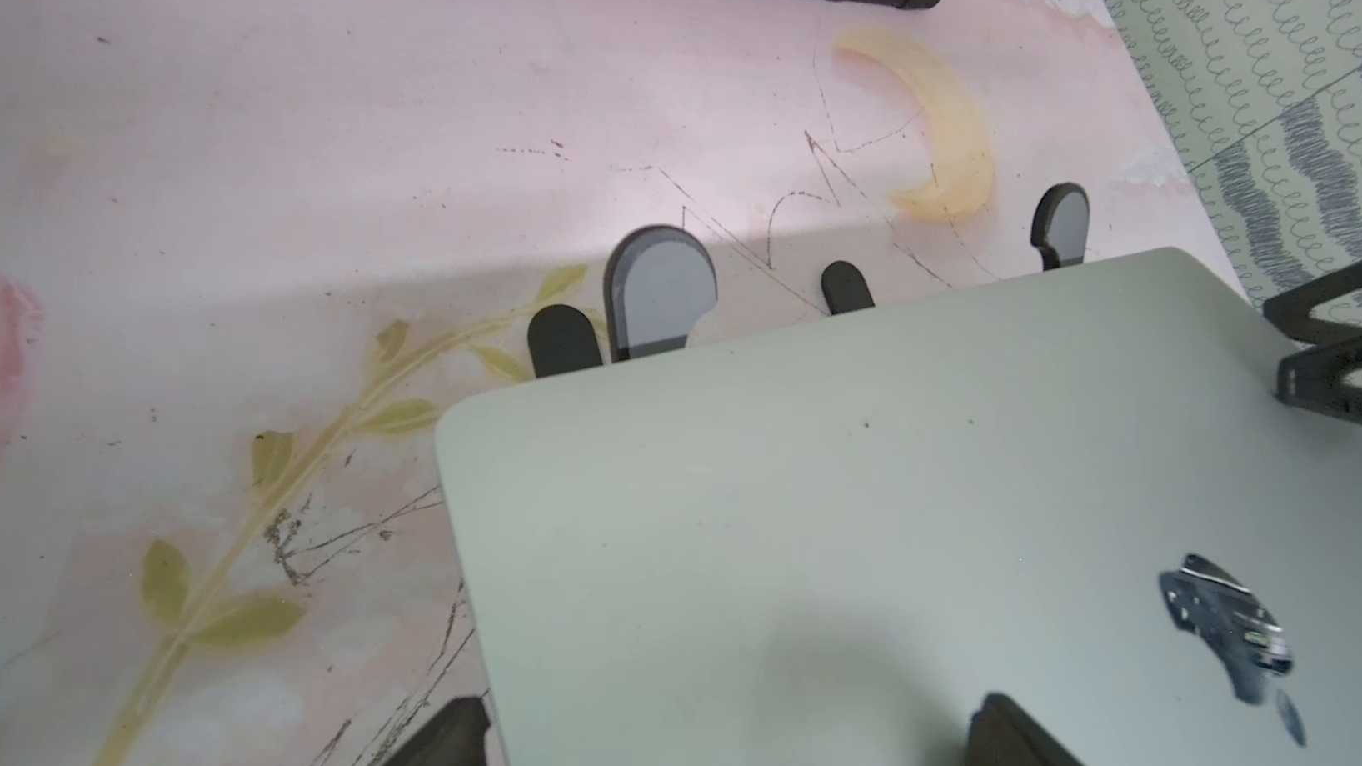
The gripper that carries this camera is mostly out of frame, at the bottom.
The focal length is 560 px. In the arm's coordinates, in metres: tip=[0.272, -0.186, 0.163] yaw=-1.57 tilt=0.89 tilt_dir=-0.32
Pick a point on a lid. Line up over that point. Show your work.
Lid: at (804, 529)
Going straight down, the gripper lands at: (729, 727)
Gap right in the picture ≈ 0.020 m
Gap up in the picture ≈ 0.033 m
Picture right, in the arm's axes = (cos(yaw), sin(yaw)) = (cos(-1.57), sin(-1.57)) = (0.001, -1.000)
Picture up, in the arm's axes = (-sin(yaw), cos(yaw)) = (1.000, 0.001)
Move = gap right · picture right + gap up · picture up = 0.020 · (0.001, -1.000) + 0.033 · (1.000, 0.001) = (0.033, -0.020) m
Goal = tip + move = (0.272, -0.186) + (0.033, -0.020) = (0.305, -0.206) m
Distance to move = √(0.033² + (-0.020)²) = 0.039 m
Lined up before the move (within 0.02 m)? 0.039 ≥ 0.02, so no
